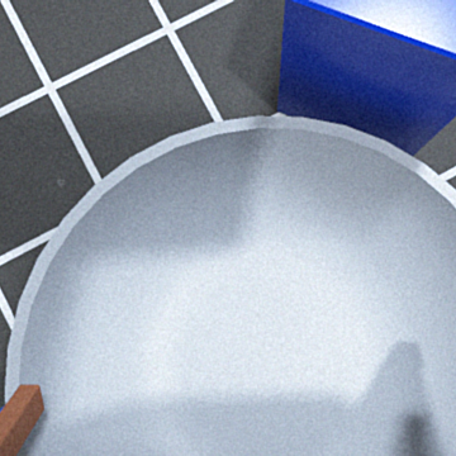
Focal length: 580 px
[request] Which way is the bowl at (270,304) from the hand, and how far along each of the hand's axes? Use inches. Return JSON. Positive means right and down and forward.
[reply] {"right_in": 0.1, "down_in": -0.1, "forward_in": 1.5}
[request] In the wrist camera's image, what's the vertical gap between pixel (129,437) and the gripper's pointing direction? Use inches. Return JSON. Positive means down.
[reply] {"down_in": 1.0}
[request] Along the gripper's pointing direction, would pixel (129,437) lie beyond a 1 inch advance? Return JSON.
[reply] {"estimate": false}
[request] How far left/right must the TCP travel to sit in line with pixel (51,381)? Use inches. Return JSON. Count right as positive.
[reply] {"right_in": -1.9}
